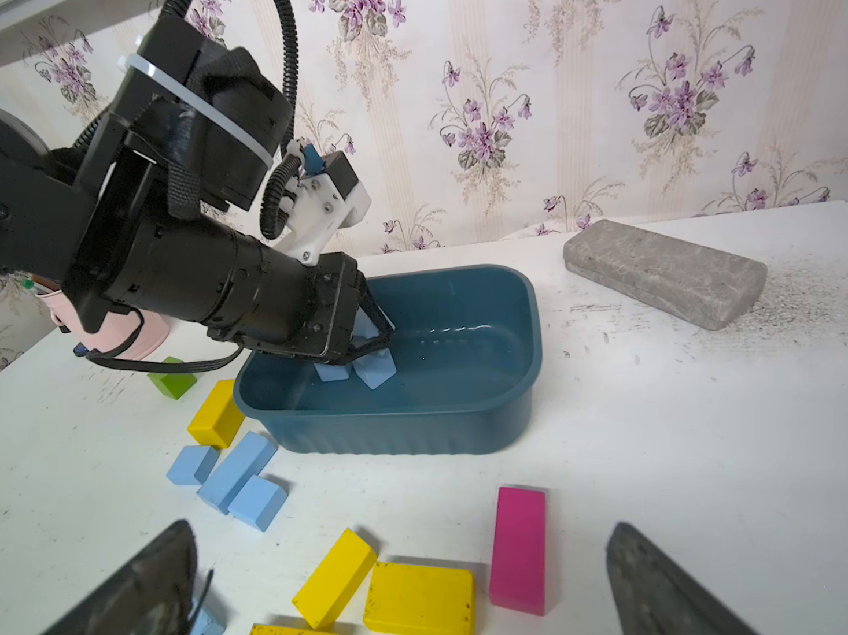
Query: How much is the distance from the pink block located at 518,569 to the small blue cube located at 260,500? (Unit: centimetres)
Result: about 19.0 centimetres
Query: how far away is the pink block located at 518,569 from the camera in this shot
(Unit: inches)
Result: about 8.7 inches
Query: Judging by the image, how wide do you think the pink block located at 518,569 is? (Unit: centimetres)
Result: about 2.9 centimetres
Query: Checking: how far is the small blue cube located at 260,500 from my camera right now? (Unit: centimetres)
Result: about 29.6 centimetres
